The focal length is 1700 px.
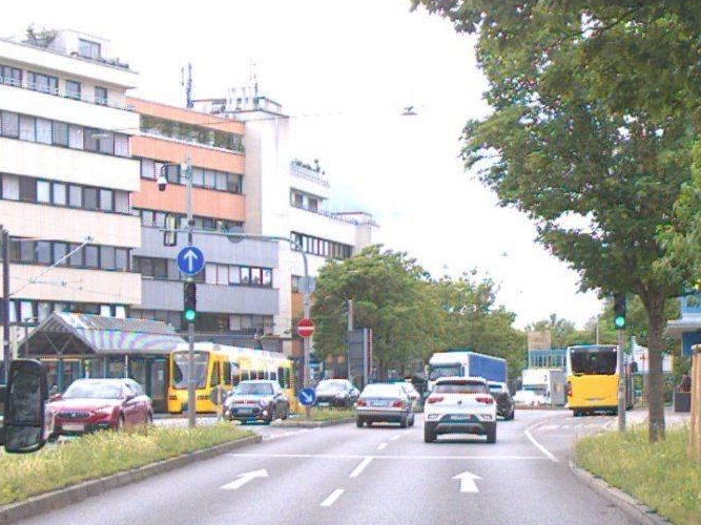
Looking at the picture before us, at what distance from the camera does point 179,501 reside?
798 inches

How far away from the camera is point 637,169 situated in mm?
29956

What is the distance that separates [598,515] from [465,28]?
572 cm

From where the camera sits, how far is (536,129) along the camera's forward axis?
3143cm

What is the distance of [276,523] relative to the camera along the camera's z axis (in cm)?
1743

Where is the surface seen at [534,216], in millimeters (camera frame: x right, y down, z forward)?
(3424, -815, 31563)

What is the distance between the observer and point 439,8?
49.8 ft

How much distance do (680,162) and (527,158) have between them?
2.87m

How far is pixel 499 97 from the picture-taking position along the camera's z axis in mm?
32083

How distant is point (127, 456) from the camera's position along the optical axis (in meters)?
25.4

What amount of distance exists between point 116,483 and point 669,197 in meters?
11.0

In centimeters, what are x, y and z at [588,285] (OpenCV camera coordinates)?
(447, 40, 3167)

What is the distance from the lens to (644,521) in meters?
17.5

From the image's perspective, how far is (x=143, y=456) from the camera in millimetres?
26357

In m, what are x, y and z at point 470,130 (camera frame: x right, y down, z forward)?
(2.15, -2.25, 30.47)
